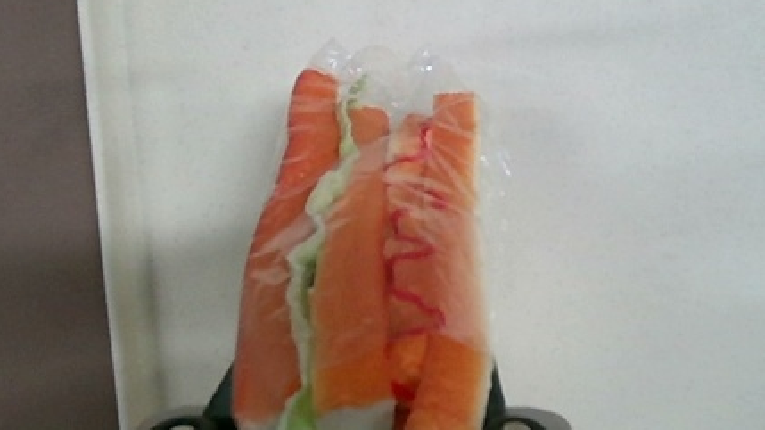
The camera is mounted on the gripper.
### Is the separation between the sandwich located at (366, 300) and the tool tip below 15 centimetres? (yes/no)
Yes.

